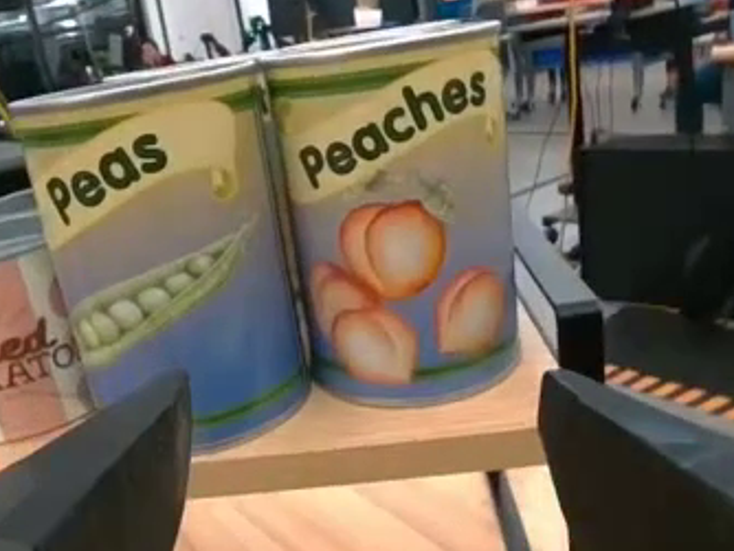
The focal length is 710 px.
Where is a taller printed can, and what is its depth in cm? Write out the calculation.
Location: (390, 115)
Edge pixels: (380, 39), (437, 401)
Size in pixels = sqrt((437 - 380)**2 + (401 - 39)**2) = 366 px
True size ~ 9.8 cm
Distance from the camera = focal length * true size / size in pixels = 710 * 9.8 / 366 = 19.0 cm
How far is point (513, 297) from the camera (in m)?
0.207
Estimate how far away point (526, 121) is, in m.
5.926
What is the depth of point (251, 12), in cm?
500.5
